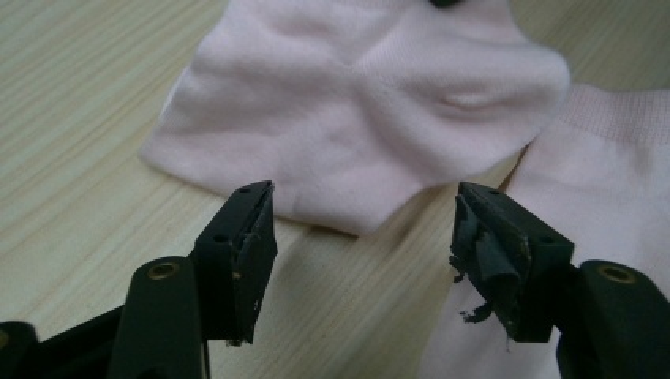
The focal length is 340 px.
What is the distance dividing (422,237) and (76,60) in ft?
0.566

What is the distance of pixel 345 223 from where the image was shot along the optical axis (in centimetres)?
11.6

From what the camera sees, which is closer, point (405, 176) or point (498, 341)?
point (498, 341)

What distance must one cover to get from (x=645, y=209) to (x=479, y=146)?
0.059 meters

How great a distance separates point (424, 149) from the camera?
0.121m

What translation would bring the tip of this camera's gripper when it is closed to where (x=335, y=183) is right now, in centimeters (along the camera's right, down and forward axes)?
(-0.9, -0.9, 0.7)

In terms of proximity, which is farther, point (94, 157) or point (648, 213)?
point (94, 157)

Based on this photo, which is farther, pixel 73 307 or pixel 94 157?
pixel 94 157

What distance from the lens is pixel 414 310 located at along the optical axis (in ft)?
0.356

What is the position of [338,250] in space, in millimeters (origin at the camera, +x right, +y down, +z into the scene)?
(1, 21, 117)

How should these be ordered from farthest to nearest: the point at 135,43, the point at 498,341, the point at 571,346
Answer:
the point at 135,43
the point at 498,341
the point at 571,346

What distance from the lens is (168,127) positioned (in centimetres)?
13.3

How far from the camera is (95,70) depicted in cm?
15.4

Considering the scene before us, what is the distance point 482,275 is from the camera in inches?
3.21

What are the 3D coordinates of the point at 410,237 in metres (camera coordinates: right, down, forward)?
(0.026, 0.016, 0.118)

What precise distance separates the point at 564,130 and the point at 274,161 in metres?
0.111

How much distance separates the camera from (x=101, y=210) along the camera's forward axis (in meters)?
0.127

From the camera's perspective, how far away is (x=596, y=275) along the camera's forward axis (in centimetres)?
6.1

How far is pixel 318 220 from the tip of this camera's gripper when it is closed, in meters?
0.016

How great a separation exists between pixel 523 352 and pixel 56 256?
0.514 ft

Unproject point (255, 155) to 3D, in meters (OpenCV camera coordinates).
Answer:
(-0.029, -0.013, 0.126)

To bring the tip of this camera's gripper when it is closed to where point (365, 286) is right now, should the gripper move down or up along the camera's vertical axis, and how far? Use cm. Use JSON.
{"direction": "down", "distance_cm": 2.4}

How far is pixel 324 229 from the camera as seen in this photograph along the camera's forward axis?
120mm

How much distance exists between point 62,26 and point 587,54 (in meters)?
0.243

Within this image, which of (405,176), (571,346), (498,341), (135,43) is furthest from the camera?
(135,43)

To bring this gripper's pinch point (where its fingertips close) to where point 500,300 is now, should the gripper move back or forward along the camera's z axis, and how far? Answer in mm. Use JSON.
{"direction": "back", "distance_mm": 38}

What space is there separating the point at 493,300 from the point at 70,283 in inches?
5.24
